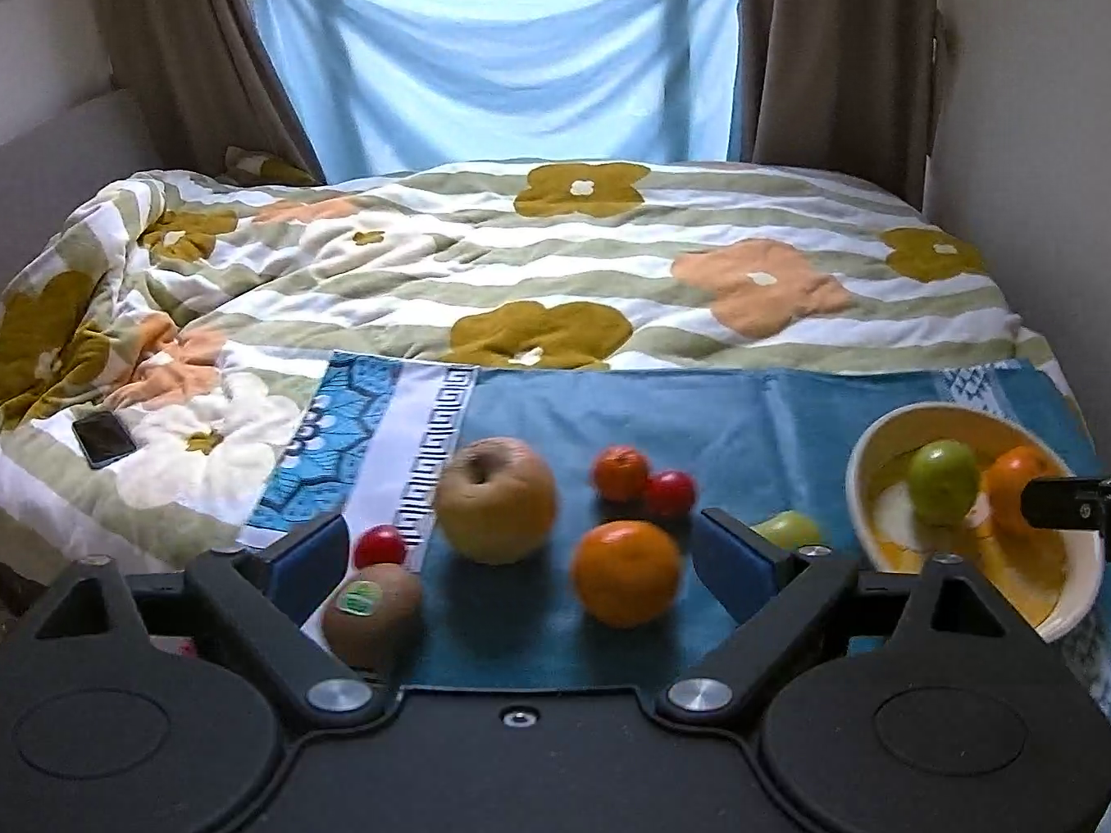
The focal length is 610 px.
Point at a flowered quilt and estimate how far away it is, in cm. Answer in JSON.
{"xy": [191, 306], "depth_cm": 99.4}
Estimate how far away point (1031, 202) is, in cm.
85.2
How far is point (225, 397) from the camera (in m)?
0.821
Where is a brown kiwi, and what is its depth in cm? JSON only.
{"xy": [373, 613], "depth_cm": 28.7}
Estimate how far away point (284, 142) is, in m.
1.559
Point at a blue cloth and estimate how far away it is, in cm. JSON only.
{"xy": [587, 47], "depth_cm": 141.8}
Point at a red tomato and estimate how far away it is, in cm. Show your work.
Pixel: (669, 494)
Endpoints: (645, 495), (696, 495)
Apparent size = 696 − 645 = 51 px
Real size ≈ 3.1 cm
Distance = focal length × real size / apparent size = 610 × 3.1 / 51 = 37.1 cm
